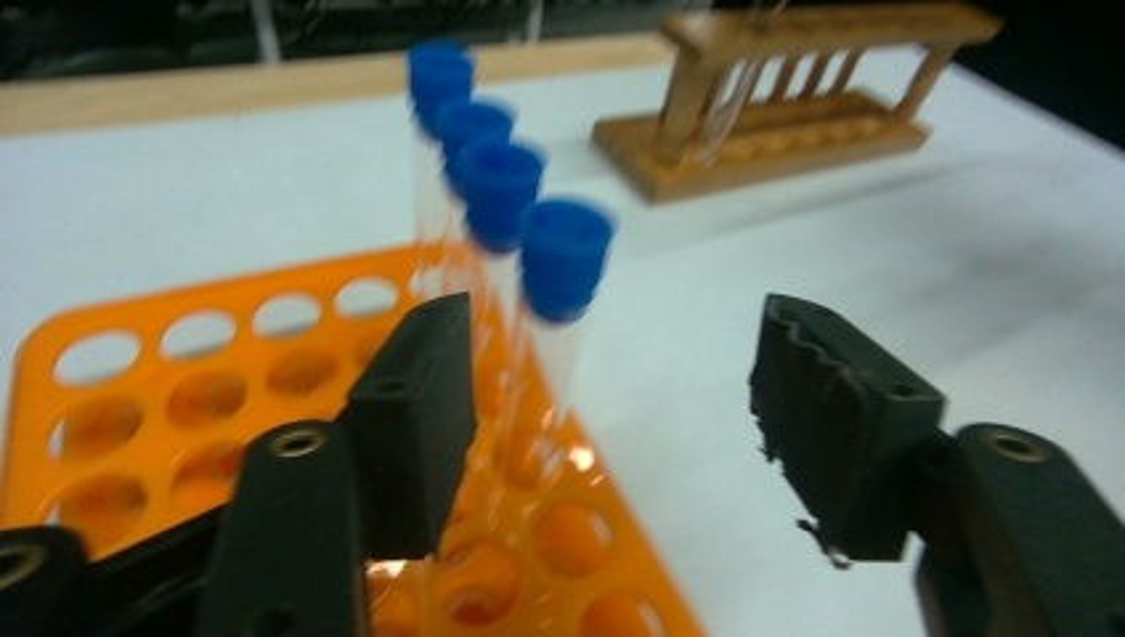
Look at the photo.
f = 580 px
width of the blue cap at pixel (569, 229)?
0.014 m
Which object lies further away from the lens, the blue cap at pixel (569, 229) or the blue-capped test tube at pixel (439, 59)?
the blue-capped test tube
In three-dimensional space, how far apart are the blue-capped test tube at pixel (439, 59) and the blue cap at pixel (569, 229)?
0.066 m
Before I go further, how long is the blue cap at pixel (569, 229)?
0.021 m
